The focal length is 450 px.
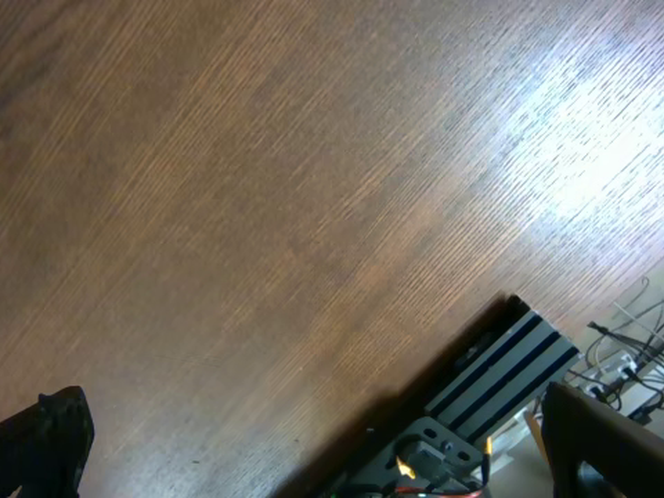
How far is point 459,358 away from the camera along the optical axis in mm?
338

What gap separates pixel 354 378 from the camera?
0.337m

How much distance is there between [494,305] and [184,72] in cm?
25.6

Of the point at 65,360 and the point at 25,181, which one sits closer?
the point at 25,181

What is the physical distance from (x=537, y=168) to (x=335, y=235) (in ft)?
0.444

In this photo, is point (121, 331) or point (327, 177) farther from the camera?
point (121, 331)

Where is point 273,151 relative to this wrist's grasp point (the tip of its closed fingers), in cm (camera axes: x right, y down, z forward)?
(-3.0, -9.4, 17.6)

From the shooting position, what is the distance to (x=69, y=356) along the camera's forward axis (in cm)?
30.6

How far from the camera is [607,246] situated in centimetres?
31.9

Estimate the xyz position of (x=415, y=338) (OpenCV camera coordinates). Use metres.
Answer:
(0.060, 0.065, 0.329)

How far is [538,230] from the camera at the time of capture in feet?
1.012

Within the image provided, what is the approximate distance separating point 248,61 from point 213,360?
7.94 inches

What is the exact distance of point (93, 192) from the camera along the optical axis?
0.881 feet

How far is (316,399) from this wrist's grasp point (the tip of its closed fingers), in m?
0.258

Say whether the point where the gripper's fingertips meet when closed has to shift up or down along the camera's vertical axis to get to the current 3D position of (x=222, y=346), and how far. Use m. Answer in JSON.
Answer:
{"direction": "down", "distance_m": 0.035}

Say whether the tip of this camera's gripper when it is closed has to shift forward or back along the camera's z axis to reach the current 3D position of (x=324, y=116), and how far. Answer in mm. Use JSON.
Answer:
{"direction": "forward", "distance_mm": 172}

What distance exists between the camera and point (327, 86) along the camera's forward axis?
0.855 feet

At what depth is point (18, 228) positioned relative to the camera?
271 millimetres

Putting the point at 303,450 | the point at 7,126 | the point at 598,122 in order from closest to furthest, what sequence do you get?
the point at 7,126 → the point at 598,122 → the point at 303,450

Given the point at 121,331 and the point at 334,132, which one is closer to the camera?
the point at 334,132

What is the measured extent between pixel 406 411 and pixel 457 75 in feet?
0.798

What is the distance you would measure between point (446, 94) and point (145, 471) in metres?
0.354

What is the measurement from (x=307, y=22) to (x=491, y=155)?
0.449 feet

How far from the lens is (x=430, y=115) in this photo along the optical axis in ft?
0.895

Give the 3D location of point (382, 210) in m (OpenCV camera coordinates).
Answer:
(0.032, -0.024, 0.291)

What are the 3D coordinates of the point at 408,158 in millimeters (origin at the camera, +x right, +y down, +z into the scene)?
(47, -56, 281)

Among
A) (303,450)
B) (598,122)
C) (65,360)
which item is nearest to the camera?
(598,122)
